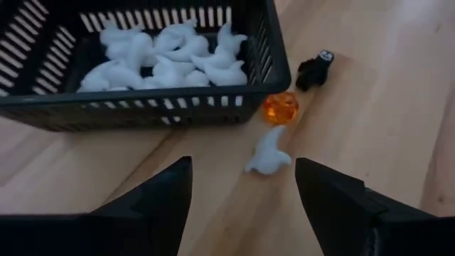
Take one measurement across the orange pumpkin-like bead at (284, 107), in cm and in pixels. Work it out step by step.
Real span ≈ 2.4 cm
Edge pixels: (261, 114), (298, 104)
Apparent span = √((298 - 261)² + (114 - 104)²) = 38 px
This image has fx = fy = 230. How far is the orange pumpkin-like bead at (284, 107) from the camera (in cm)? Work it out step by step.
Distance = focal length · real span / apparent span = 230 · 2.4 / 38 = 14.5 cm
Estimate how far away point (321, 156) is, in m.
0.14
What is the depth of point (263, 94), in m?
0.10
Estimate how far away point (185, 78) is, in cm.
15.3
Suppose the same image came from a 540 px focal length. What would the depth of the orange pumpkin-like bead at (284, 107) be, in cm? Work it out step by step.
Distance = focal length · real span / apparent span = 540 · 2.4 / 38 = 34.1 cm
